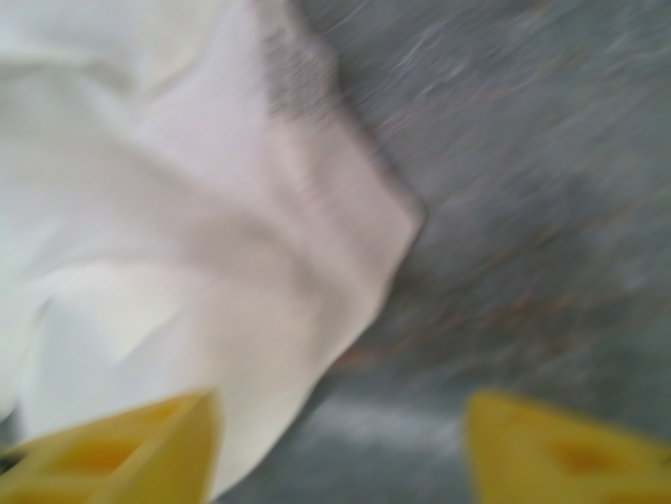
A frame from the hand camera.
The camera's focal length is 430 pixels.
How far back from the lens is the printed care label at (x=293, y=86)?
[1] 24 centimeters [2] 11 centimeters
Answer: [2]
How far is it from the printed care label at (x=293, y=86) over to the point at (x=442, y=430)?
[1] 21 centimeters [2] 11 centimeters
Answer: [2]
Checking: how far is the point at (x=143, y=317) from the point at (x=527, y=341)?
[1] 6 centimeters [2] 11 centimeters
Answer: [2]
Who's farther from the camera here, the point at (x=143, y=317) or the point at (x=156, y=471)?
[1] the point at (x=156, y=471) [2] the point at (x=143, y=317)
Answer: [2]
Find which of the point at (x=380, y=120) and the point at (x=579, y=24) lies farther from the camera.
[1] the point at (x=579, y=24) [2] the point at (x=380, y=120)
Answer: [2]
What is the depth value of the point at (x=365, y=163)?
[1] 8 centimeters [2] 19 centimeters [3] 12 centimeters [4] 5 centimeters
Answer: [3]
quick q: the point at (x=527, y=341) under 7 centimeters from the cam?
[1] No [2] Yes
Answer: [1]
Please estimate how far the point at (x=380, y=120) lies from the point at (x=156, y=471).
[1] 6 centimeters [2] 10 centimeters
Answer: [2]
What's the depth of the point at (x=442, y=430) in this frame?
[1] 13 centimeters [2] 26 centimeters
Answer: [1]
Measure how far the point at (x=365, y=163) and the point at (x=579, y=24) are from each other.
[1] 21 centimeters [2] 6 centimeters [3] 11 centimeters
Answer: [2]
